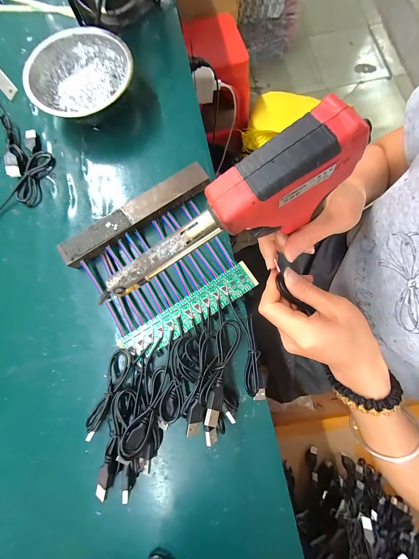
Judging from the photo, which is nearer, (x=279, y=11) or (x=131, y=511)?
(x=131, y=511)

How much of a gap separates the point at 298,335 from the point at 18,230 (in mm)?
341

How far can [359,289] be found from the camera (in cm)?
24.1

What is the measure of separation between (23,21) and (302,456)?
979 millimetres

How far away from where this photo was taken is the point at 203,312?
227mm

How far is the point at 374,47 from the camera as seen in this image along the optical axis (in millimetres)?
1005

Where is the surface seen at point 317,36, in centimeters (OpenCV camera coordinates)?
(60.2, -135.8, 114.1)

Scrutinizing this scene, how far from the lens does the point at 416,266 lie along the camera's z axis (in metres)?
0.190

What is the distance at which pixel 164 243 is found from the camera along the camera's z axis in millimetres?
128

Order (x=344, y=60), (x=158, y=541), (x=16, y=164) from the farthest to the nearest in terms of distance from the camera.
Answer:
(x=344, y=60), (x=16, y=164), (x=158, y=541)

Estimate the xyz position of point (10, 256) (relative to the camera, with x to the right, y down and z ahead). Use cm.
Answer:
(-24.4, -2.8, 25.1)

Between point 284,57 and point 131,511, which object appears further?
point 284,57

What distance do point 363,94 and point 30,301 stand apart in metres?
1.598

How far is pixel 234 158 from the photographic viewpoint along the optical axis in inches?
37.46

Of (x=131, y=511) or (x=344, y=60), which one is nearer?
(x=131, y=511)

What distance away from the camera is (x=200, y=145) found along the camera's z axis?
0.267m

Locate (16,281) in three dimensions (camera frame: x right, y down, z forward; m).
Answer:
(-0.231, 0.003, 0.244)

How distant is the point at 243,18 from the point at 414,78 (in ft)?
2.864

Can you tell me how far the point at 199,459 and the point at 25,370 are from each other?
0.690 feet

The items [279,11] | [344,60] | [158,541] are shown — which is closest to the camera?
[158,541]

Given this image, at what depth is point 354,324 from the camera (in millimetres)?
166

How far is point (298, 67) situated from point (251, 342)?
1594 millimetres

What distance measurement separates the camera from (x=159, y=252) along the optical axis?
5.07 inches
